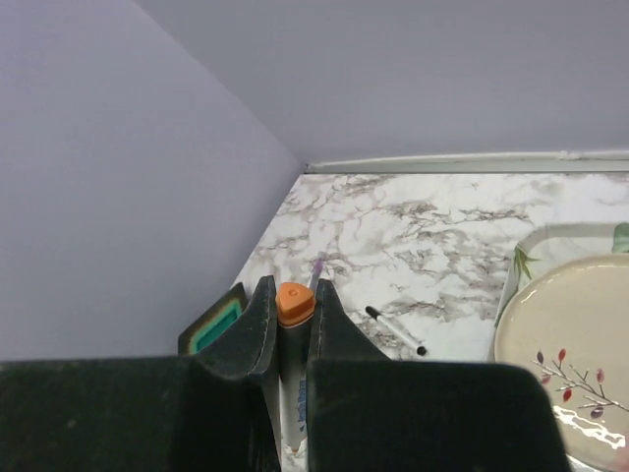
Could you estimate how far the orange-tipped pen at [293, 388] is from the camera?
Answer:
About 0.128 metres
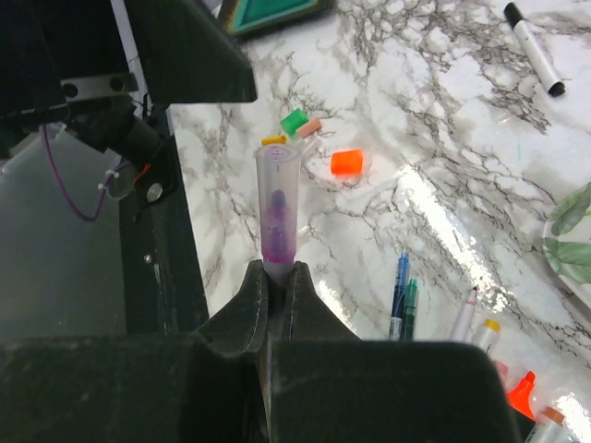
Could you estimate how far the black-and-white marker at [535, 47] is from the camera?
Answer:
About 0.336 metres
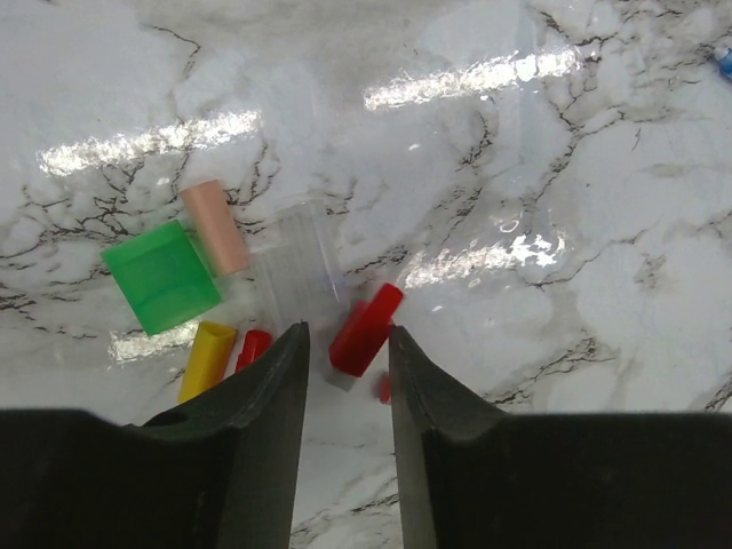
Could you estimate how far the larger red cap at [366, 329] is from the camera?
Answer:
About 0.158 metres
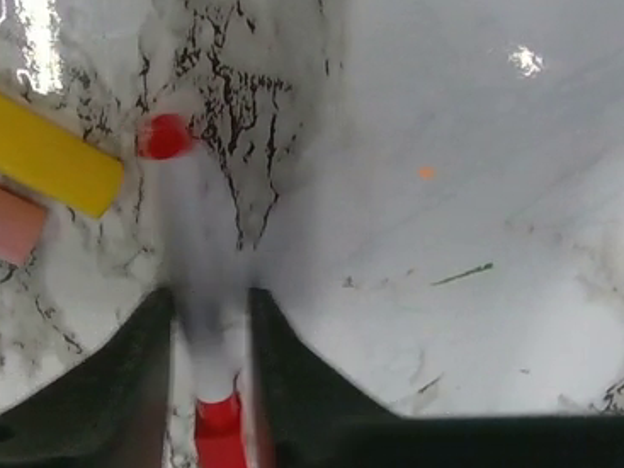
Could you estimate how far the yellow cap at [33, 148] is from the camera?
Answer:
About 0.113 metres
